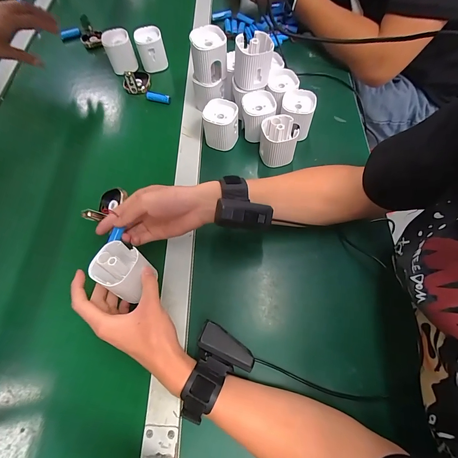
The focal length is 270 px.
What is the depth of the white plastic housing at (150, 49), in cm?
58.2
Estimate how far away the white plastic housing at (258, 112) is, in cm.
47.6
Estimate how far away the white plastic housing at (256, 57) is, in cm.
44.2
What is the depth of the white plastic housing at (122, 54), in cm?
59.2
